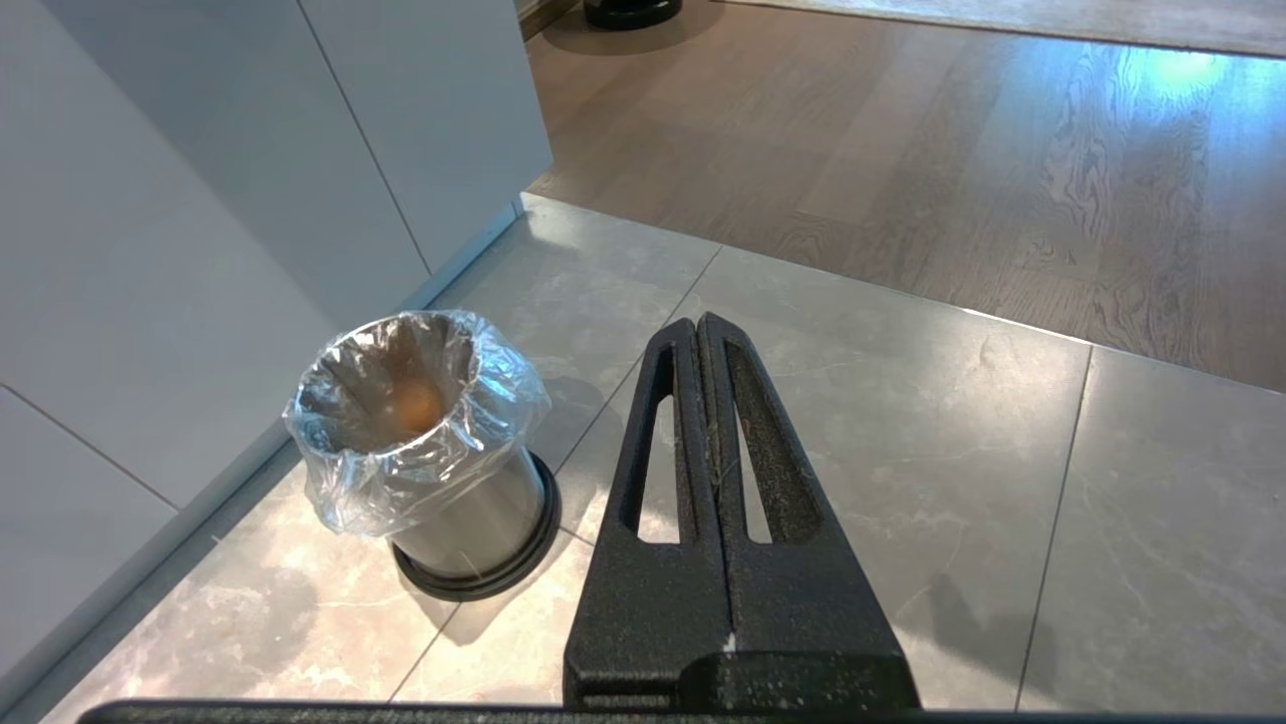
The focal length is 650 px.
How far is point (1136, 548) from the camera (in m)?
0.726
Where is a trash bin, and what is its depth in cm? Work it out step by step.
Pixel: (417, 408)
Endpoints: (389, 318), (473, 598)
Size in the image = √((473 − 389)² + (598 − 318)²) = 292 px
Actual size ≈ 34.9 cm
Depth = focal length × actual size / size in the image = 650 × 34.9 / 292 = 77.7 cm
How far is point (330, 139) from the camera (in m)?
0.816
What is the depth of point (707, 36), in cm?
167.0
